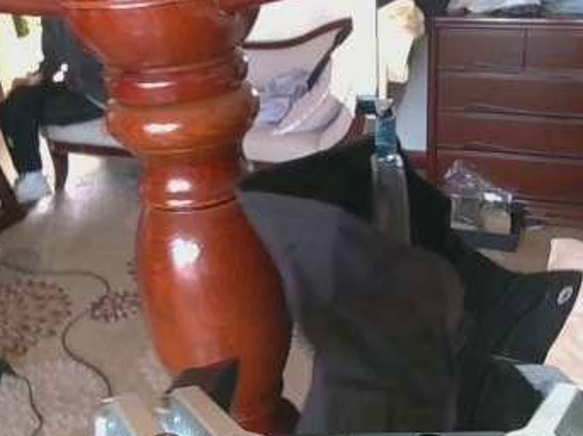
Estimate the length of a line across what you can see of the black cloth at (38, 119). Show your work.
True size: about 42.6 cm
Edges: (7, 147), (71, 90)
Size in pixels = sqrt((71 - 7)^2 + (147 - 90)^2) = 86 px
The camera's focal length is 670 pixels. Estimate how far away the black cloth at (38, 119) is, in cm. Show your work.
Depth = focal length * true size / size in pixels = 670 * 42.6 / 86 = 331.9 cm
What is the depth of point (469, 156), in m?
3.02
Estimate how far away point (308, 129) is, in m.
2.96
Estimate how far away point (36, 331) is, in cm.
241.5
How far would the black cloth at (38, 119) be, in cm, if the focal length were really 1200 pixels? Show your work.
Depth = focal length * true size / size in pixels = 1200 * 42.6 / 86 = 594.4 cm
